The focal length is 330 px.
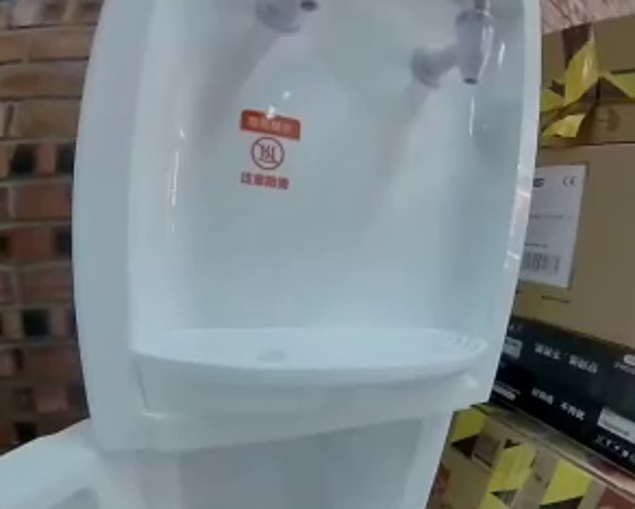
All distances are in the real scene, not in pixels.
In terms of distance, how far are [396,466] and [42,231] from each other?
558 millimetres

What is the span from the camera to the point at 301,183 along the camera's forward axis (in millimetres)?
201

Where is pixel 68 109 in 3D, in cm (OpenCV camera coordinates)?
(-34.8, -22.8, 41.9)

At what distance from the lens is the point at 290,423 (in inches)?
6.38

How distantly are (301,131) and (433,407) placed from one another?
0.208 m

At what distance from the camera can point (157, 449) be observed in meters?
0.139

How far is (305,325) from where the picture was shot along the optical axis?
0.203 metres

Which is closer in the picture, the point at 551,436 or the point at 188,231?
the point at 188,231

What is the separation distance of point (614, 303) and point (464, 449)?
309 millimetres

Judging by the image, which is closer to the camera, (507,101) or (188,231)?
(188,231)

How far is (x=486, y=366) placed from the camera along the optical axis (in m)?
0.234

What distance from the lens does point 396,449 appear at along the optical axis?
26.2cm

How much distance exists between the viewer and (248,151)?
7.40 inches

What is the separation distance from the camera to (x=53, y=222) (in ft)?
1.377

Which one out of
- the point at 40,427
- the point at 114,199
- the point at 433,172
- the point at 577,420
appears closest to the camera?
the point at 114,199

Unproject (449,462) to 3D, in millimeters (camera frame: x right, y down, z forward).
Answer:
(221, 332, 438)

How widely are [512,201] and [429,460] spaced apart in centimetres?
25.5
